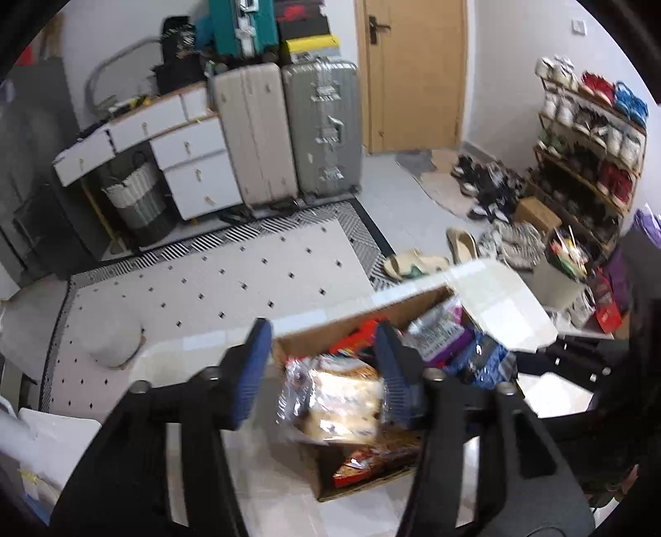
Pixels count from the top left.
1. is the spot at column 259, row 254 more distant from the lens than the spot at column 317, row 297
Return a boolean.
True
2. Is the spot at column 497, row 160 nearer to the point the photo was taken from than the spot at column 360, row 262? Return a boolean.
False
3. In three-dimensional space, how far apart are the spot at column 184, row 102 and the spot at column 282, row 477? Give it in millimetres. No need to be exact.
1464 millimetres.
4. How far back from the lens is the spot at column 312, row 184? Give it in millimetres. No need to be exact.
1486 millimetres.
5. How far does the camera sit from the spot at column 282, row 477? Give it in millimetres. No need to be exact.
250 millimetres.
